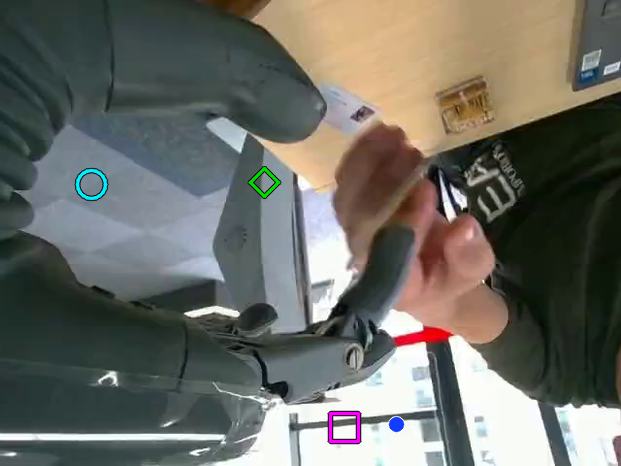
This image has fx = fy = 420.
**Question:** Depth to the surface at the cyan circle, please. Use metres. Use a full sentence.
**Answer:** The estimated depth of the surface at the cyan circle from the camera is 2.04 m.

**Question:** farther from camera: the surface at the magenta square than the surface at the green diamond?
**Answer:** Yes

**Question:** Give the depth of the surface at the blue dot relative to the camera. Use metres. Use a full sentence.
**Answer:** The surface at the blue dot is at a depth of 3.22 m.

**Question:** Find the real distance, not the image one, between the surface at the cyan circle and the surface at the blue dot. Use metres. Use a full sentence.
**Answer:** From the surface at the cyan circle to the surface at the blue dot it is 2.70 m.

